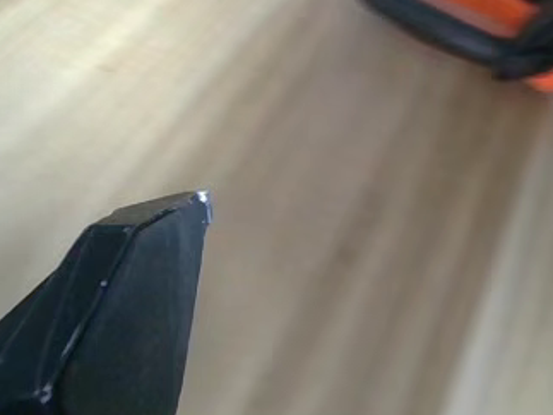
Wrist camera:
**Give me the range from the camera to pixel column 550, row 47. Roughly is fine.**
26 cm

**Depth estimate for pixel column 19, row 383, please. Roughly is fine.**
7 cm

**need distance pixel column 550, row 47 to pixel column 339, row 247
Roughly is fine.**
12 cm

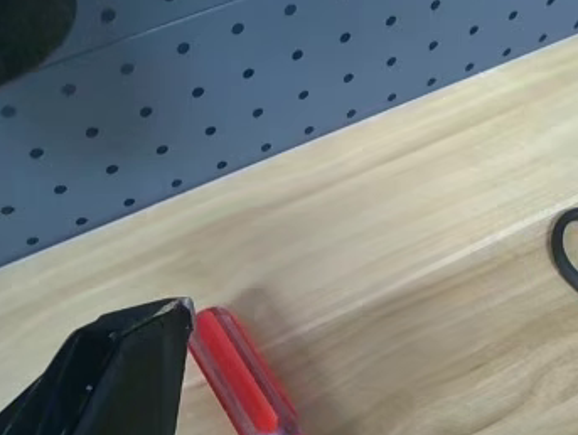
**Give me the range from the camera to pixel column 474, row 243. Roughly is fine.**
30 cm

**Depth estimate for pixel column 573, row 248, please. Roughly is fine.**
29 cm

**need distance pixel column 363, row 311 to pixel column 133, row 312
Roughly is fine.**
20 cm

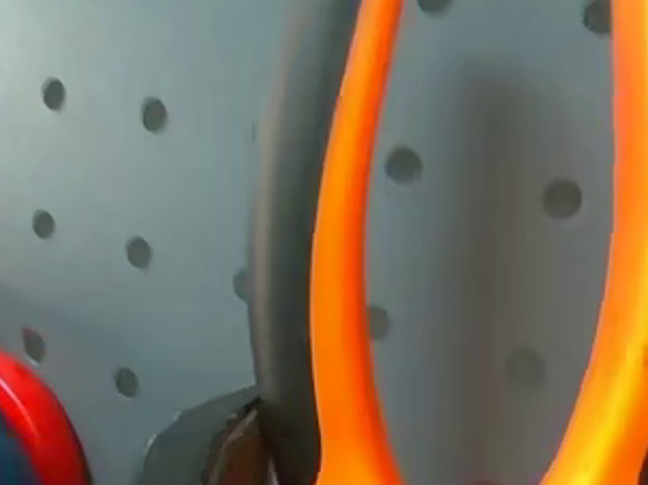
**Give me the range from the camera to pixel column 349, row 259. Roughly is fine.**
9 cm

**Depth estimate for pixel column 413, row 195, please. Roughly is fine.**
13 cm

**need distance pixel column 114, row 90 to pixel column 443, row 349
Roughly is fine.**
8 cm

